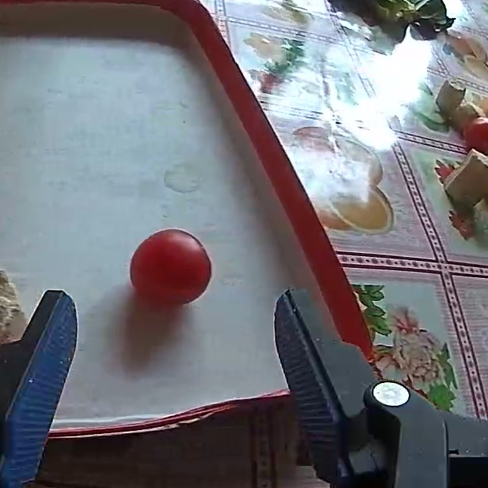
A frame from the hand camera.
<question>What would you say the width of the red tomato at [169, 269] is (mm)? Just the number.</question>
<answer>33</answer>
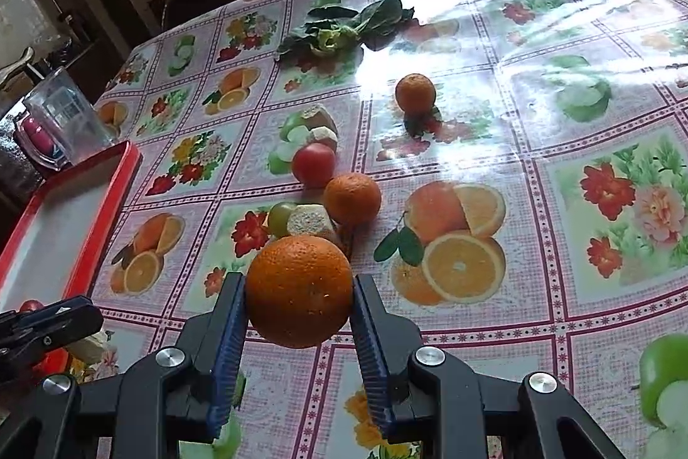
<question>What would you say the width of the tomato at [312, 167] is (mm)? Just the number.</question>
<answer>31</answer>
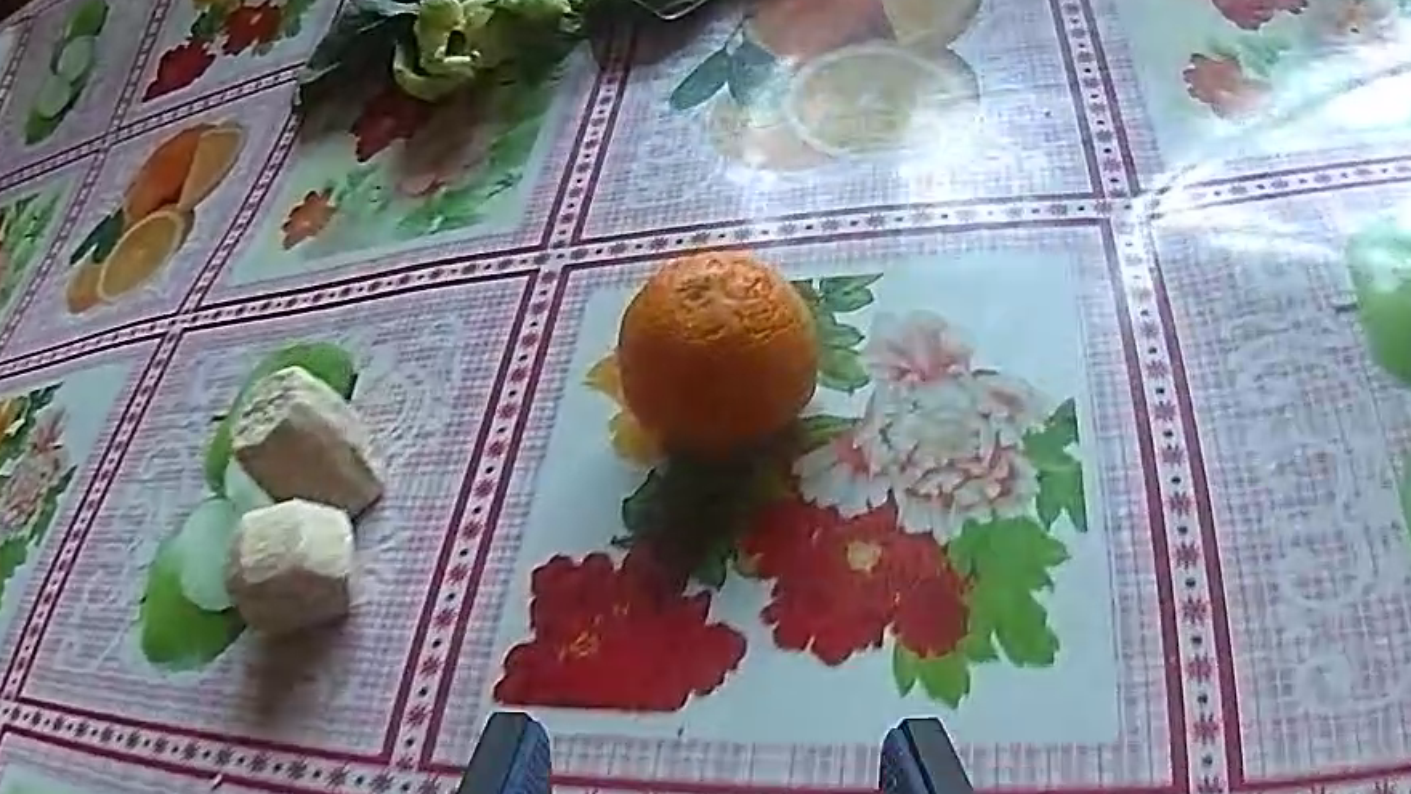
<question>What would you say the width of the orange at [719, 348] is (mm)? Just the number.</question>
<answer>33</answer>
